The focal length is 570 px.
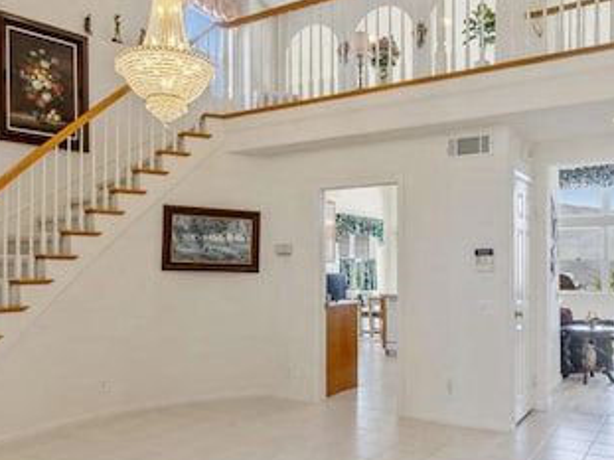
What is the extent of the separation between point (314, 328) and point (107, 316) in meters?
2.01

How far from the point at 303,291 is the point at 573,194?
7.15 metres

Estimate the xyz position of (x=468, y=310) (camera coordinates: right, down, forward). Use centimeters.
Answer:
(144, 72, 495)

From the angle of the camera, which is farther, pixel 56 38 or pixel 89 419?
pixel 56 38

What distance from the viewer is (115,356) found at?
5.22 meters

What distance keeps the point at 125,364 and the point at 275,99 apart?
10.8 ft

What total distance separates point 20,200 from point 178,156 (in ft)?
4.78

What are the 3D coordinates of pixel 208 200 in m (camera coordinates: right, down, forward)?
(-1.00, -0.29, 5.91)

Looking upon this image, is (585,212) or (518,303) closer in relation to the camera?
(518,303)

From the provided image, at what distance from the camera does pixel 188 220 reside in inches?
226

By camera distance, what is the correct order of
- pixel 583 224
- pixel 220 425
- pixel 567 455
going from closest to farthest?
pixel 567 455 < pixel 220 425 < pixel 583 224

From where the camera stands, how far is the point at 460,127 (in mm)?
4874

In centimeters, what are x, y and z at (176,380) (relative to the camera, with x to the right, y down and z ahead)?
(-127, 149, 565)

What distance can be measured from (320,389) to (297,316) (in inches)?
31.3

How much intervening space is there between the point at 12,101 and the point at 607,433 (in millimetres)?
6205

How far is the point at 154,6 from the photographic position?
4.03 m

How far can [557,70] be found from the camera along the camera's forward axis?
417cm

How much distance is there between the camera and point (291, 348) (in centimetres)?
606

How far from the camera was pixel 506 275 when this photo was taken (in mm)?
4762

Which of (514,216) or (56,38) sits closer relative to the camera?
(514,216)

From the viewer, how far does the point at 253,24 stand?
644 cm

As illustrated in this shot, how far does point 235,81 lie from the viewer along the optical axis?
251 inches

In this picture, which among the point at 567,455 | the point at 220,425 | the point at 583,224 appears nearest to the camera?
the point at 567,455
